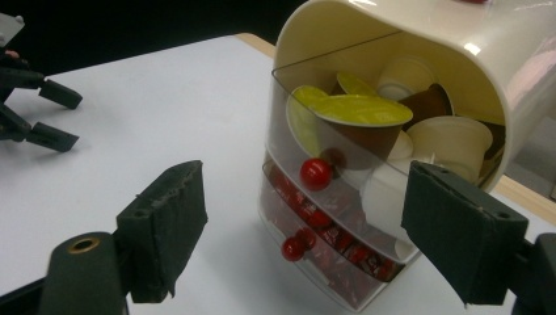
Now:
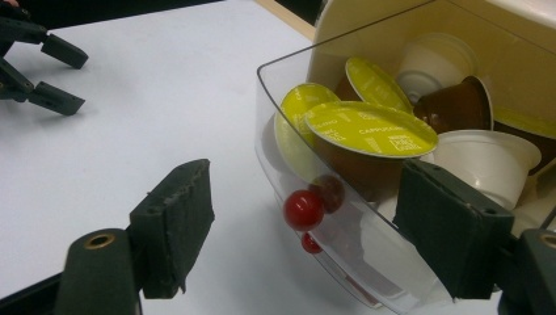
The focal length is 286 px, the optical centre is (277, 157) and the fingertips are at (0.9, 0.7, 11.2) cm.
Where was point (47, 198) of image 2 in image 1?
[42, 229]
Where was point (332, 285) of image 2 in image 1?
[315, 294]
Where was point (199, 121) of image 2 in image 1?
[187, 149]
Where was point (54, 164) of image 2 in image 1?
[49, 197]
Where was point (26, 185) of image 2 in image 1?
[22, 218]
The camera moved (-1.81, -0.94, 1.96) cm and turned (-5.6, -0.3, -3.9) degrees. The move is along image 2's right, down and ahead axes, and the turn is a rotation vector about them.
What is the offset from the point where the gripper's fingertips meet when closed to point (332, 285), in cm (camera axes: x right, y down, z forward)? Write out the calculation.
Match in image 1: (315, 294)
Lens distortion: small
Corrected for the turn = (315, 294) rotated by (5.6, 0.3, 3.9) degrees = (307, 263)
Shift in x = 307 - 332 = -25 px
Pixels from centre = 307 - 277 = 30 px
Depth = (focal length * move right - pixels from centre * move ahead) / shift = (286 * (-1.81) - 30 * 1.96) / (-25) = (-517.66 - 58.8) / (-25) = -576.46 / (-25) = 23.1 cm
Right of the camera = (x - centre x) * depth / focal length = (332 - 277) * 23.1 / 286 = 4.4 cm
Down from the camera = (y - centre y) * depth / focal length = (285 - 157) * 23.1 / 286 = 10.3 cm
From the fingertips = (right, down, depth) - fingertips = (4.4, 10.3, 23.1) - (0.9, 0.7, 11.2) = (3.5, 9.6, 11.9) cm
Is that point where the fingertips would close? no
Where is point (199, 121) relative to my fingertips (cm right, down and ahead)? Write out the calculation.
Match in image 1: (187, 149)
Lens distortion: small
Corrected for the turn = (187, 149) rotated by (5.6, 0.3, 3.9) degrees = (190, 115)
Shift in x = 190 - 199 = -9 px, too small to triangulate
Depth by eye ~ 32.6 cm
Right of the camera = (x - centre x) * depth / focal length = (199 - 277) * 32.6 / 286 = -8.9 cm
Down from the camera = (y - centre y) * depth / focal length = (121 - 157) * 32.6 / 286 = -4.1 cm
From the fingertips = (right, down, depth) - fingertips = (-8.9, -4.1, 32.6) - (0.9, 0.7, 11.2) = (-9.8, -4.8, 21.4) cm
Is that point where the fingertips would close? no
